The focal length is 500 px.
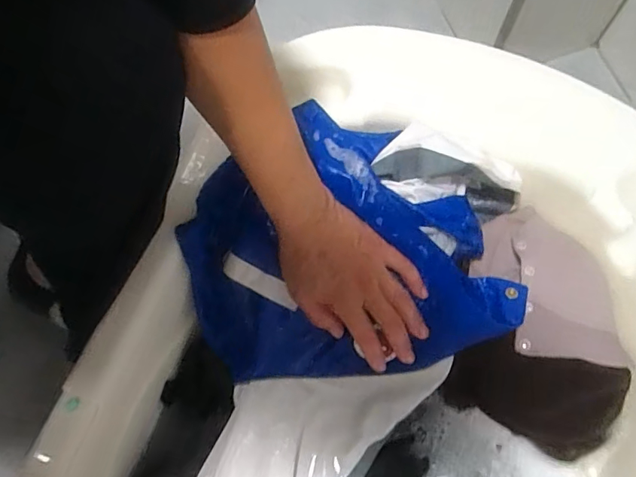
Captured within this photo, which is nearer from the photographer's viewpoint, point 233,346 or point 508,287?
point 508,287

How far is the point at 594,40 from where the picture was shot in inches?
29.34

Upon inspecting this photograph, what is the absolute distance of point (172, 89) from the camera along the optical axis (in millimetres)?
366

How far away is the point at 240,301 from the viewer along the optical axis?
0.480 metres

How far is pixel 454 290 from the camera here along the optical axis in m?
0.454

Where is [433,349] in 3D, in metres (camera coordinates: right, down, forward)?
(0.109, 0.104, 0.463)

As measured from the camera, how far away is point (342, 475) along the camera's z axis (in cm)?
47.3

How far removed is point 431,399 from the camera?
508 mm

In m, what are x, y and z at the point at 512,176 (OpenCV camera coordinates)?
(0.181, -0.058, 0.456)

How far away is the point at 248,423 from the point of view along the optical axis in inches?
19.05

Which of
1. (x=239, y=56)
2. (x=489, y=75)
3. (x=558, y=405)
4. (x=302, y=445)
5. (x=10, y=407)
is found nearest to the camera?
(x=239, y=56)

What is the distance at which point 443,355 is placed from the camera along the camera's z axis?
0.463 meters

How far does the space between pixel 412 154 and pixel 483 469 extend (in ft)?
1.032

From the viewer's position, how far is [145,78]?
0.366 m

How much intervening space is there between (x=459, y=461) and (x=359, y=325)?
0.179m

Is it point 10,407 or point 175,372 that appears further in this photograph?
point 10,407

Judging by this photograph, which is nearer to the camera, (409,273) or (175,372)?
(409,273)

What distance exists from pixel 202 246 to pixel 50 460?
8.51 inches

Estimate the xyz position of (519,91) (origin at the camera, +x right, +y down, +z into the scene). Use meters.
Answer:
(0.219, -0.160, 0.534)

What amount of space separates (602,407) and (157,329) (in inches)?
15.99

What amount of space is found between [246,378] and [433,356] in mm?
182

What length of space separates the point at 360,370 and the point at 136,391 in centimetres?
21.0

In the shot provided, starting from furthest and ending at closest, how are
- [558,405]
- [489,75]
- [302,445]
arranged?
[489,75]
[302,445]
[558,405]
